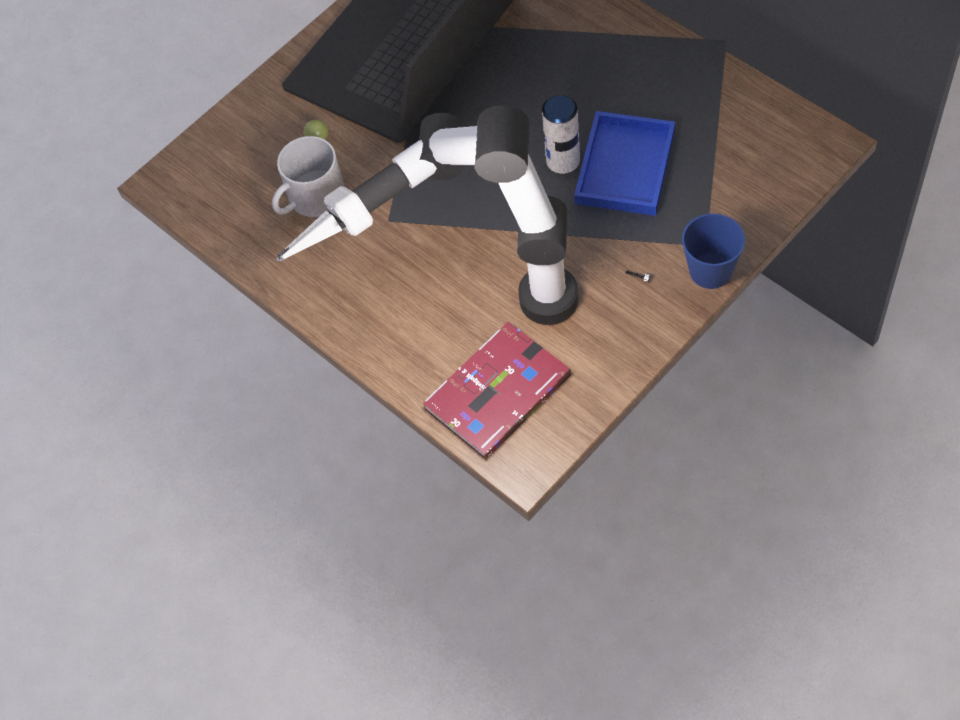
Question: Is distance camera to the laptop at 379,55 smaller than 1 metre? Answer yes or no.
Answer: No

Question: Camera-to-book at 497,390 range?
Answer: Approx. 2.13 metres

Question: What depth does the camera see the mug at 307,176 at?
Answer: Approx. 2.37 metres

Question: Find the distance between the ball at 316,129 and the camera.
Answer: Approx. 2.37 metres

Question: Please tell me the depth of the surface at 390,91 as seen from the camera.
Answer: Approx. 2.43 metres

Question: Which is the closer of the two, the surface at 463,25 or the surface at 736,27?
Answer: The surface at 463,25

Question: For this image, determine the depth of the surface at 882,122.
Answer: Approx. 2.57 metres

